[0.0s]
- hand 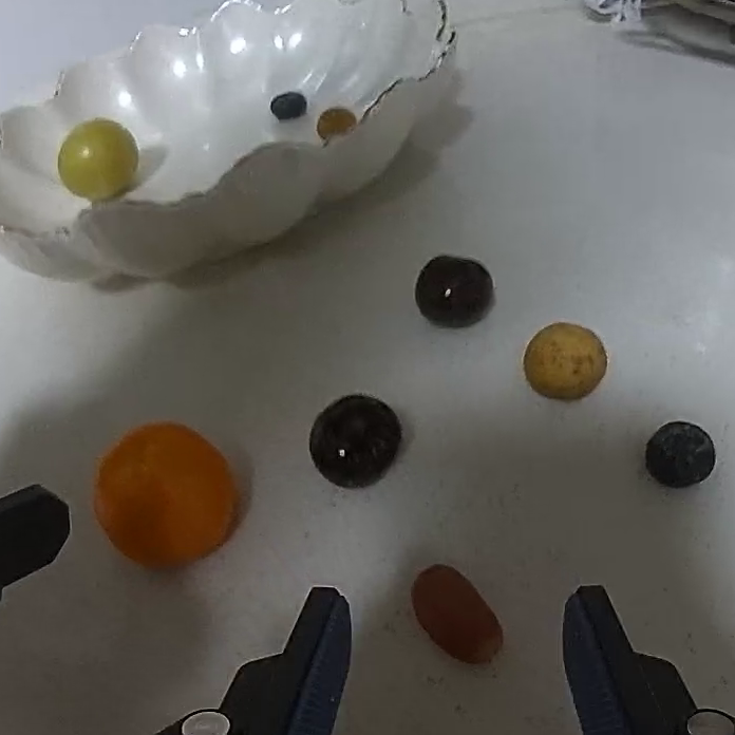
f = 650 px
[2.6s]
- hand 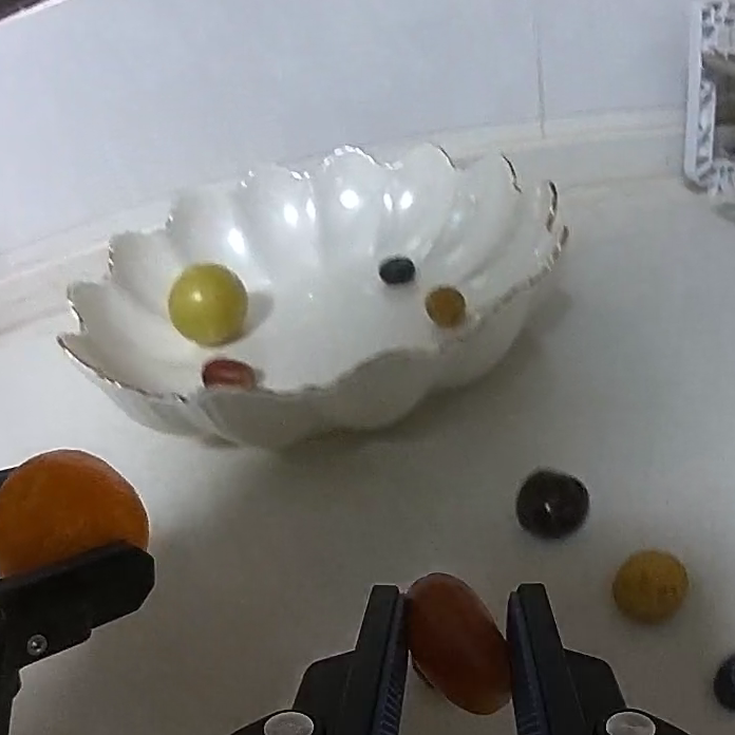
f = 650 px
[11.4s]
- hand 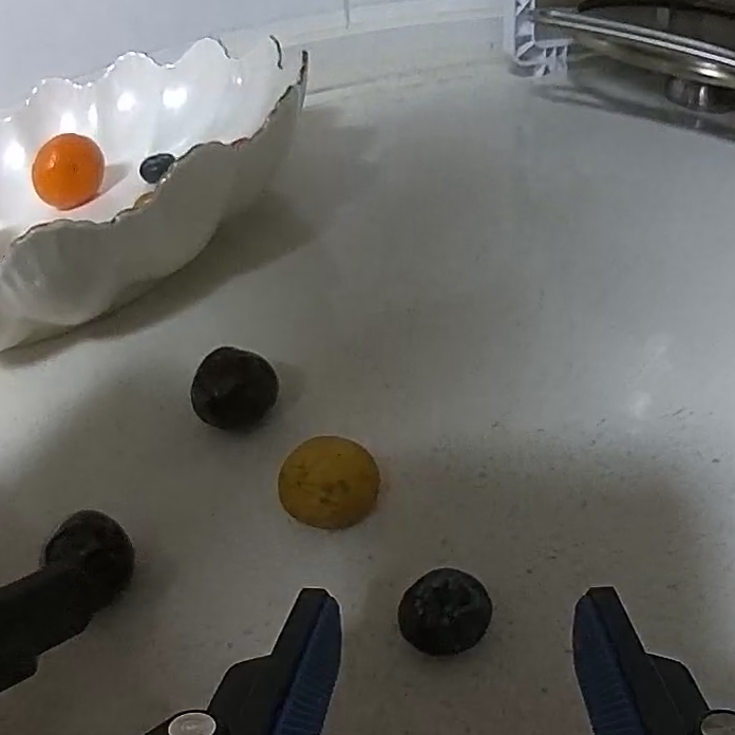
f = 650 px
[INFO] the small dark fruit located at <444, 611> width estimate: 0.8 in
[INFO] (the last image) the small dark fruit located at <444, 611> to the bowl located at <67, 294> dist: 7.0 in
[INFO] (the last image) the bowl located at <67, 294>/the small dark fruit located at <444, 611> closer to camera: the small dark fruit
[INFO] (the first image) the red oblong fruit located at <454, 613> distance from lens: 6.5 in
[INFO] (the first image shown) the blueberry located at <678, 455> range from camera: 7.4 in
